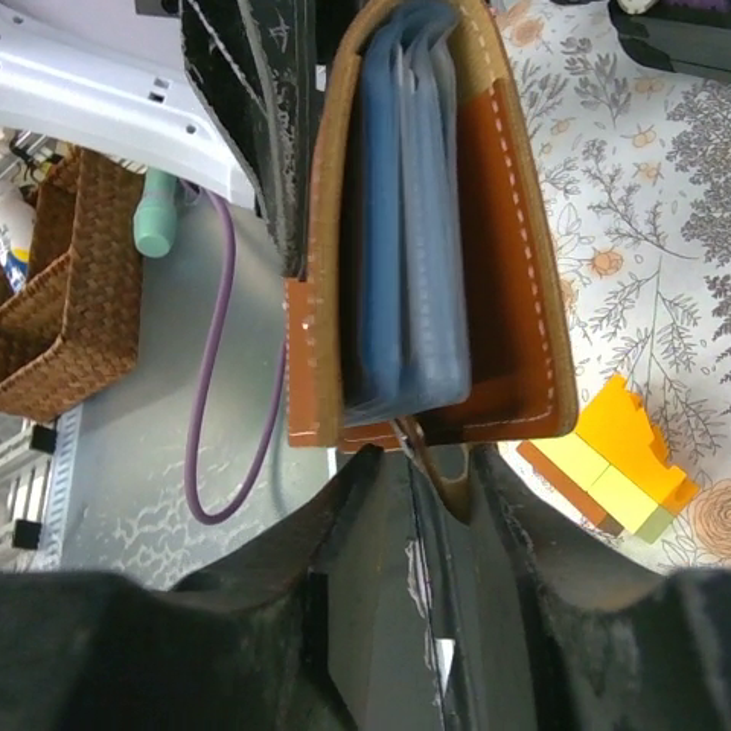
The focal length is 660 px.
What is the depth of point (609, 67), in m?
0.476
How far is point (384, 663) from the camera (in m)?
0.394
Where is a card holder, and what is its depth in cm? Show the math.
Pixel: (443, 351)
Endpoints: (309, 225), (544, 220)
Size in pixels = sqrt((544 - 309)**2 + (225 - 220)**2) = 235 px
Actual size ~ 3.6 cm
Depth = focal length * actual size / size in pixels = 660 * 3.6 / 235 = 10.1 cm
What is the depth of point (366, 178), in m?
0.096
